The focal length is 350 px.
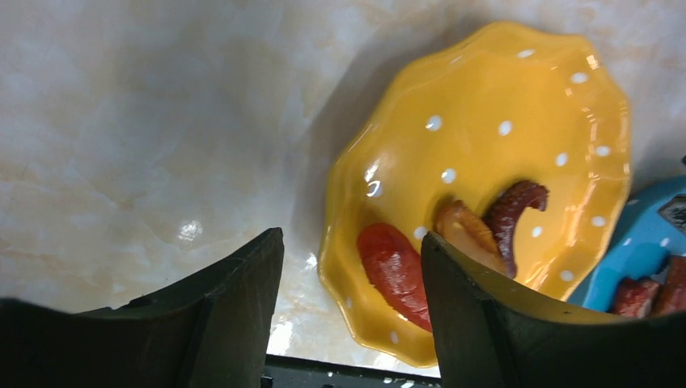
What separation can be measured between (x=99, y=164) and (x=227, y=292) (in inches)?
3.98

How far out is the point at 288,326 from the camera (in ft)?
0.65

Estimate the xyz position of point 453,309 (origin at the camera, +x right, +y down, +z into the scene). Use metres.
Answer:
(0.030, 0.033, 0.100)

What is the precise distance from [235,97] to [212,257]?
0.256 feet

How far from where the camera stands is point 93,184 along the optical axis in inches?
5.70

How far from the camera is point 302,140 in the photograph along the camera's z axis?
16.6cm

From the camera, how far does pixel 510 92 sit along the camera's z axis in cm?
18.1

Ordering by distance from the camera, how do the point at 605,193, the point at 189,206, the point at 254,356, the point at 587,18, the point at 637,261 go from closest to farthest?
1. the point at 254,356
2. the point at 189,206
3. the point at 587,18
4. the point at 605,193
5. the point at 637,261

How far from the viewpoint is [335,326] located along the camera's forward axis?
0.21 m

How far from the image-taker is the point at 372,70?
0.541 ft

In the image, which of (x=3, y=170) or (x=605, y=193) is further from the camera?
(x=605, y=193)

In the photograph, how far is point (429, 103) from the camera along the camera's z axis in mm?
169

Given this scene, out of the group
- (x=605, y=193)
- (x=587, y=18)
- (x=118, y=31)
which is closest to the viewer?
(x=118, y=31)

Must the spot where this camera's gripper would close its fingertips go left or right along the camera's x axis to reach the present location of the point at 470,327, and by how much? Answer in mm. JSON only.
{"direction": "right", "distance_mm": 30}

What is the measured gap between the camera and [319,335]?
209mm

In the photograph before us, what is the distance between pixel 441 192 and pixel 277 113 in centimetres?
9.5

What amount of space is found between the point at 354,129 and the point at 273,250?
7.4 cm

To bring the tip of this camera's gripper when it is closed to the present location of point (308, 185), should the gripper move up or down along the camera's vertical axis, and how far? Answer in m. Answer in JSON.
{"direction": "up", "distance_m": 0.024}

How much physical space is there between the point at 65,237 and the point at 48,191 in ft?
0.07

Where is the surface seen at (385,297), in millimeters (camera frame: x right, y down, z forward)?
(18, 51, 173)

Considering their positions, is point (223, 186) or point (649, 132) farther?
point (649, 132)

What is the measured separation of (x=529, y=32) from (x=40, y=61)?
19.9cm

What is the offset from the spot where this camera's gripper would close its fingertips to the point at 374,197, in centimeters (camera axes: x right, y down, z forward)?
(1.3, -1.8, 2.8)

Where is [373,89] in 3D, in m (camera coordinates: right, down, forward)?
(0.012, -0.050, 0.168)

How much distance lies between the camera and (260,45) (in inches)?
5.78

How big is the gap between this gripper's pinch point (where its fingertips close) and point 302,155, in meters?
0.05

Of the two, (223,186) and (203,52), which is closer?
(203,52)
